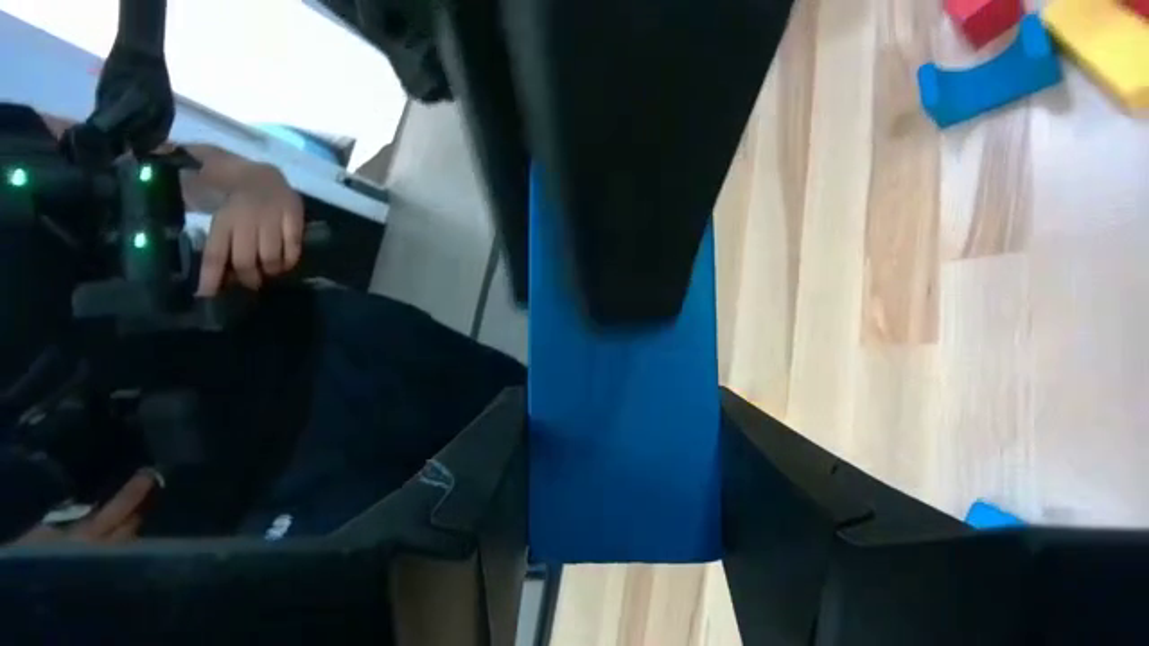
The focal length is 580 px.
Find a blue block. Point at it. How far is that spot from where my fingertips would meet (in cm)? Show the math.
Where the fingertips would meet: pixel (629, 420), depth ≈ 10.9 cm
Blue block: pixel (620, 440), depth ≈ 8.8 cm
Forward = object depth - fingertip depth = 8.8 - 10.9 = -2.1 cm
Right of the fingertips ≈ -0.3 cm
Down from the fingertips ≈ 0.0 cm
Total distance = √(forward² + right² + down²) = √((-2.1)² + (-0.3)² + 0.0²) = 2.1 cm
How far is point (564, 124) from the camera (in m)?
0.06
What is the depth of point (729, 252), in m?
0.45
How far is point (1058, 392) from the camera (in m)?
0.27
